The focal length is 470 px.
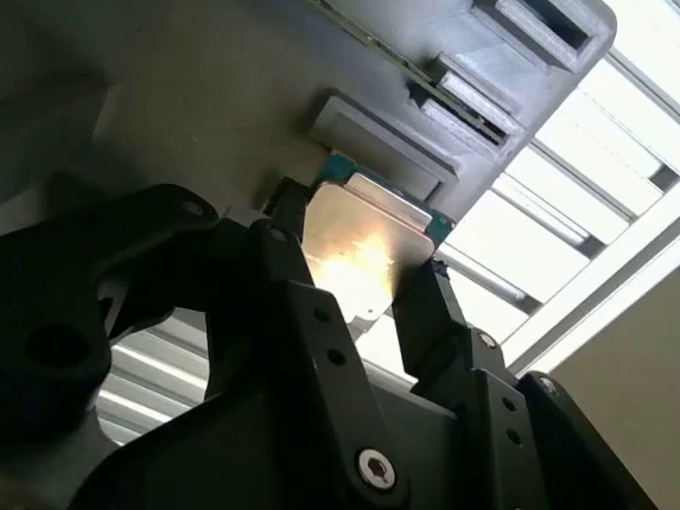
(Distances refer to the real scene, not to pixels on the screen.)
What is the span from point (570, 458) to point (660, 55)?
15.6 cm

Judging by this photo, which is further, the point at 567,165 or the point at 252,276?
the point at 567,165

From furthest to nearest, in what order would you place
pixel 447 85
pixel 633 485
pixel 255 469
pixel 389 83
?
pixel 389 83
pixel 447 85
pixel 633 485
pixel 255 469

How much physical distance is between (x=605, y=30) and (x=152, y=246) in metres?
0.143

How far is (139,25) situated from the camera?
164 millimetres

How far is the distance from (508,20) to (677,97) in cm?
8.8

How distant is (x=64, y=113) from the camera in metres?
0.152

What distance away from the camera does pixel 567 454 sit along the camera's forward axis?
9.5cm

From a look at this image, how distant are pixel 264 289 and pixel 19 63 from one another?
0.485 ft

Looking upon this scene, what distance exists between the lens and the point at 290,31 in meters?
0.164

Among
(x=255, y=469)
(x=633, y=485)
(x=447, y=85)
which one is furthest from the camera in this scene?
(x=447, y=85)

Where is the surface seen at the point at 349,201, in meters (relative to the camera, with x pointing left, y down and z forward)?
(-0.003, -0.016, 0.141)

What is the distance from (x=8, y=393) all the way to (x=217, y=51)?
0.469 feet

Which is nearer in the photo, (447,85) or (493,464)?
(493,464)

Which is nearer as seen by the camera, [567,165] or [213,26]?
[213,26]

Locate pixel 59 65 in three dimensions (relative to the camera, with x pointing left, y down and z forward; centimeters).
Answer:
(10.2, -6.9, 17.1)

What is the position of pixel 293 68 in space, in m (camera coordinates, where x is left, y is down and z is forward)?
(0.017, -0.068, 0.170)

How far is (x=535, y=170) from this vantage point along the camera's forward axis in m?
0.196

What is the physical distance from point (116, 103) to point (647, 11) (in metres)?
0.196

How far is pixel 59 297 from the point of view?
6.9 centimetres

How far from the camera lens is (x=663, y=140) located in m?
0.188

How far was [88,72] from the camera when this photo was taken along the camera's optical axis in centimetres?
17.2

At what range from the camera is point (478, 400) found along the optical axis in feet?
0.297
